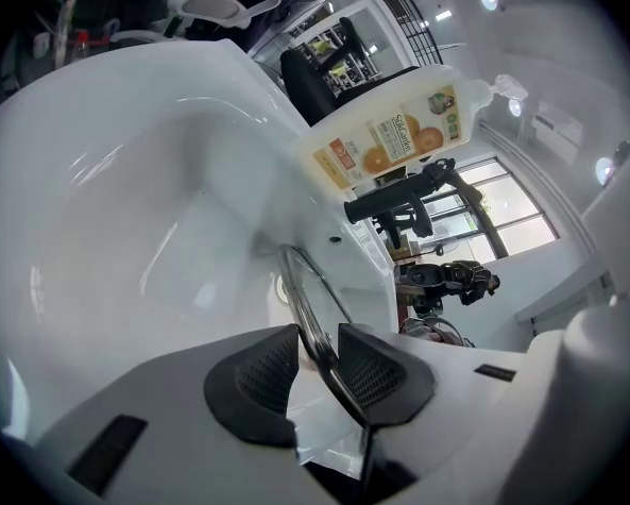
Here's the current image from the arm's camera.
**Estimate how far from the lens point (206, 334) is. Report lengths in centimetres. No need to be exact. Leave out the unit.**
15

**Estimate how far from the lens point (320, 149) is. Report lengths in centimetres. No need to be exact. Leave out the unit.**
17

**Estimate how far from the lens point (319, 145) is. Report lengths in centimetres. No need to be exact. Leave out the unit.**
17

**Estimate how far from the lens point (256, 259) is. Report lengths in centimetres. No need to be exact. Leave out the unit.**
24

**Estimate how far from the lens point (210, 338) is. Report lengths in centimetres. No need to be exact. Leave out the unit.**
15

